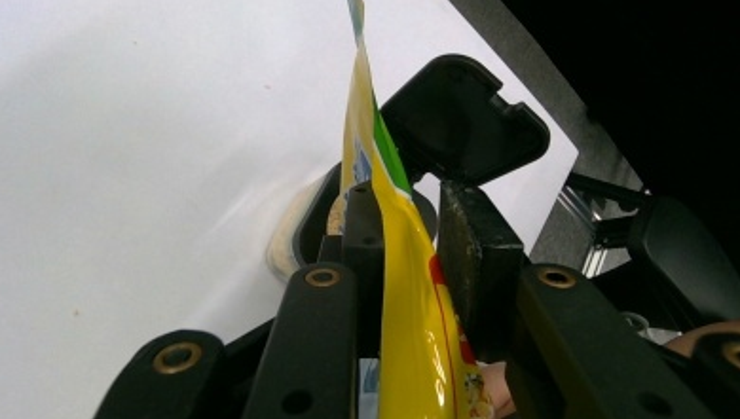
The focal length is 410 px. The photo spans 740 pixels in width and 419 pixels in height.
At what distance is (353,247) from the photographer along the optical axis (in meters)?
0.083

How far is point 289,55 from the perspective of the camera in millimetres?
316

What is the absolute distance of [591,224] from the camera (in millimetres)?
1496

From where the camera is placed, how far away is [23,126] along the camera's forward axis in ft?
0.763

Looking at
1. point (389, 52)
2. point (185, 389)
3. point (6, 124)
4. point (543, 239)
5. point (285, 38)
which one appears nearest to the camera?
point (185, 389)

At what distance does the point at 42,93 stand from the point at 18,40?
0.033 metres

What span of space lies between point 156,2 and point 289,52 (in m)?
0.093

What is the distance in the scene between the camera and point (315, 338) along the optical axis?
60 millimetres

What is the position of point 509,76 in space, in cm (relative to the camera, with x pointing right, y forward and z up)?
(14.5, 42.6, 13.8)

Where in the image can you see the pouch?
(401,266)

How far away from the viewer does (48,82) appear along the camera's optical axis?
242mm

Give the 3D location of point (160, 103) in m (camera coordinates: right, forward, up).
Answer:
(-0.137, 0.268, 0.069)

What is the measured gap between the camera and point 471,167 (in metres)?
0.230

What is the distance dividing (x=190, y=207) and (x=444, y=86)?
0.581 ft

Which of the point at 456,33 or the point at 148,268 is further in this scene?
the point at 456,33

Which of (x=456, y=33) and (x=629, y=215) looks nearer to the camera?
(x=456, y=33)

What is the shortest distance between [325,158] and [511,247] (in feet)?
0.817

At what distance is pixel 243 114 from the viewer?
292mm
